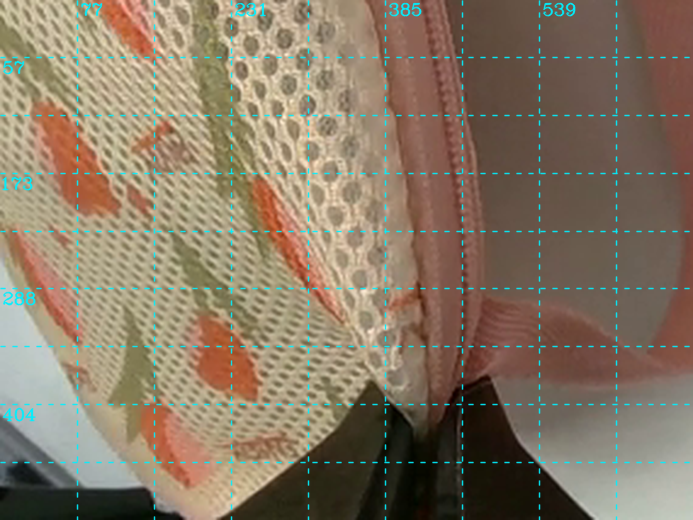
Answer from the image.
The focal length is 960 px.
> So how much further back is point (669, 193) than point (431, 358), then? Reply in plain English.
Estimated 2.1 centimetres.
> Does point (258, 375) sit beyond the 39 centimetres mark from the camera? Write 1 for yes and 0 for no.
0
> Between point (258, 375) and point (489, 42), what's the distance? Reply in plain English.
Roughly 7.2 centimetres.
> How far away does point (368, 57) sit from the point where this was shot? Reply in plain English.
Around 11.9 centimetres.
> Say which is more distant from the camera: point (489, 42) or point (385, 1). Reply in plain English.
The farther one is point (489, 42).
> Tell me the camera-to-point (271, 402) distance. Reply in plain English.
17.8 centimetres or so.
